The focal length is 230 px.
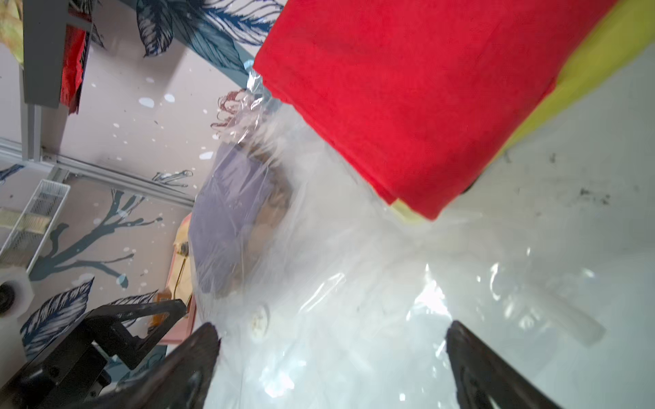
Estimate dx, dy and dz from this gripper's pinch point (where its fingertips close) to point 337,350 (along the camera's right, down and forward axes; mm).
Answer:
(10, 120, 187)

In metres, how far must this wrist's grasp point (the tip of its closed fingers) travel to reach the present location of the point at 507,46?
0.162

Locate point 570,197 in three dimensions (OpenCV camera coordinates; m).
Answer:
(0.189, -0.003, 0.179)

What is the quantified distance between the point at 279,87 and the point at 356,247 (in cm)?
20.1

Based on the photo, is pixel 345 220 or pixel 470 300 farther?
pixel 345 220

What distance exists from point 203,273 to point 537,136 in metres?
0.530

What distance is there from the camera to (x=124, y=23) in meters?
0.455

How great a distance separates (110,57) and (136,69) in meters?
0.047

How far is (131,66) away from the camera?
520mm

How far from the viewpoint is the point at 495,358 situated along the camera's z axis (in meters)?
0.073

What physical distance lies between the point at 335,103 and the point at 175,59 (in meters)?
0.530

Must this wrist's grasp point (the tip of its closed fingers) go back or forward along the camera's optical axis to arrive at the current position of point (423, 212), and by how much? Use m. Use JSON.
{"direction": "forward", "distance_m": 0.048}

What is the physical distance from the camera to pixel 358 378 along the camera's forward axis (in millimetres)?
255

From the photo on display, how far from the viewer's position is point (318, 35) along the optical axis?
0.724 ft

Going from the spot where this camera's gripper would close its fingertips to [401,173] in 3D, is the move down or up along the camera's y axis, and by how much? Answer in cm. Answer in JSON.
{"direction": "up", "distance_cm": 6.8}

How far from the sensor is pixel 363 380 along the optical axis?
9.84 inches

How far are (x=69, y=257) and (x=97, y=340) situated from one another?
662 mm

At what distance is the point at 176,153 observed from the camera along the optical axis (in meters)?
0.739

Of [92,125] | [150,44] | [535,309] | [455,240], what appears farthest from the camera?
[92,125]

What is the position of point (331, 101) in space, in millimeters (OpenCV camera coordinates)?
(3, -79, 193)

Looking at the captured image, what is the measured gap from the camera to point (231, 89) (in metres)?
0.588

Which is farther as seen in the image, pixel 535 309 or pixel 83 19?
pixel 83 19

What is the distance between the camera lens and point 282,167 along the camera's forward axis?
1.610ft

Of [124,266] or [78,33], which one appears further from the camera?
[124,266]

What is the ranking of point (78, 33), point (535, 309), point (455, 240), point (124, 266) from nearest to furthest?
point (535, 309), point (455, 240), point (78, 33), point (124, 266)

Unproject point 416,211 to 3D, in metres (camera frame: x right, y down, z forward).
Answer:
(0.055, 0.005, 0.144)

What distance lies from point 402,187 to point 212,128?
2.255 feet
